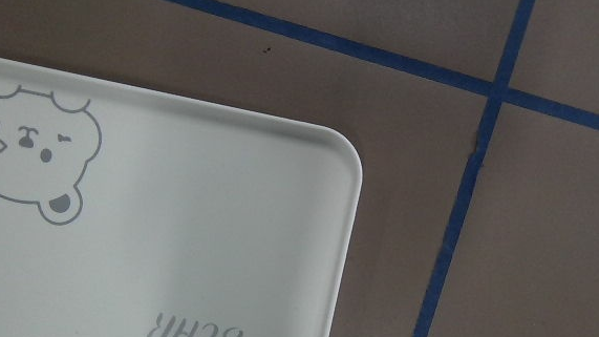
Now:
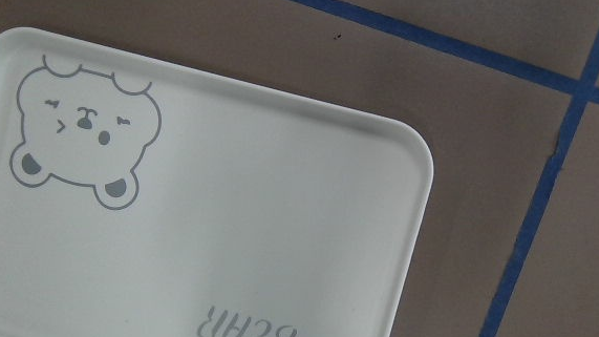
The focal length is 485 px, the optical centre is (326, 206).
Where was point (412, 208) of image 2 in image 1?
[346, 209]
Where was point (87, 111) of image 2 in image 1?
[28, 130]
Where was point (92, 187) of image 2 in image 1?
[36, 204]
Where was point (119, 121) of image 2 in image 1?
[59, 138]
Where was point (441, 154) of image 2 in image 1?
[371, 157]
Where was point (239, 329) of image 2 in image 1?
[187, 333]
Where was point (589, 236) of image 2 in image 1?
[510, 227]
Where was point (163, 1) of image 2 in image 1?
[97, 21]
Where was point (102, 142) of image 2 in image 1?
[44, 159]
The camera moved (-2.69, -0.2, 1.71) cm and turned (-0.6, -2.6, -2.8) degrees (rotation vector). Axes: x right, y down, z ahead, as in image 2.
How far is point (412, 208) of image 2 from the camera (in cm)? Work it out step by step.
Match in image 1: (346, 209)
Lens distortion: small
Corrected for the turn = (346, 209) rotated by (0.6, 2.6, 2.8) degrees = (368, 205)
Shift in x = 368 - 412 = -44 px
Pixels from centre = 368 - 326 = 42 px
Depth = (focal length * move right - pixels from centre * move ahead) / shift = (485 * (-2.69) - 42 * 1.71) / (-44) = (-1304.65 - 71.82) / (-44) = -1376.47 / (-44) = 31.3 cm
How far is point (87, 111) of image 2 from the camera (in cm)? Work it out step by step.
Match in image 1: (28, 130)
Lens distortion: small
Corrected for the turn = (28, 130) rotated by (0.6, 2.6, 2.8) degrees = (61, 113)
Shift in x = 61 - 87 = -26 px
Pixels from centre = 61 - 326 = -265 px
Depth = (focal length * move right - pixels from centre * move ahead) / shift = (485 * (-2.69) - (-265) * 1.71) / (-26) = (-1304.65 - (-453.15)) / (-26) = -851.5 / (-26) = 32.8 cm
